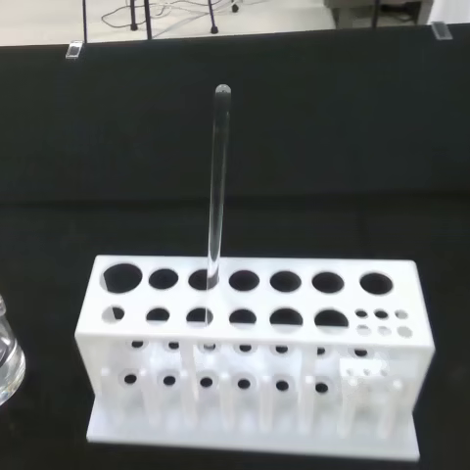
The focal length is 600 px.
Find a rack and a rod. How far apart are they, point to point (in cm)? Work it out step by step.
Rack: pixel (258, 333), depth ≈ 38.2 cm
Rod: pixel (216, 186), depth ≈ 34.4 cm
Difference in the image plane ≈ 9.5 cm
Depth difference = 38.2 − 34.4 = 3.8 cm
Distance = √(difference in the image plane² + depth difference²) = √(9.5² + 3.8²) = 10.2 cm
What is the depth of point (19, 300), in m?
0.536
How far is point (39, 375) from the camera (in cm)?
47.9
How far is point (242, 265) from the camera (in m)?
0.425
